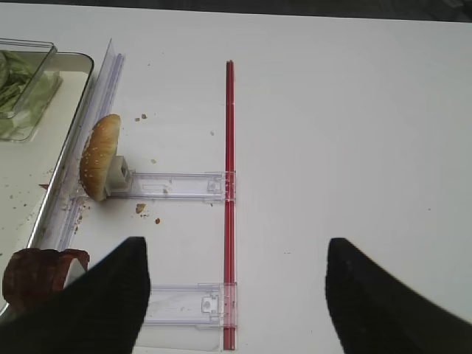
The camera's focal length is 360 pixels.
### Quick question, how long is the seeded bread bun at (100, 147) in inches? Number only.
3.1

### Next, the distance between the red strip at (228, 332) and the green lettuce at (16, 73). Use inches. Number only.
16.6

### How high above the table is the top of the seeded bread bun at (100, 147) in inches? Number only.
3.4

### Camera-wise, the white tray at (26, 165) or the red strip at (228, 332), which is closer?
red strip

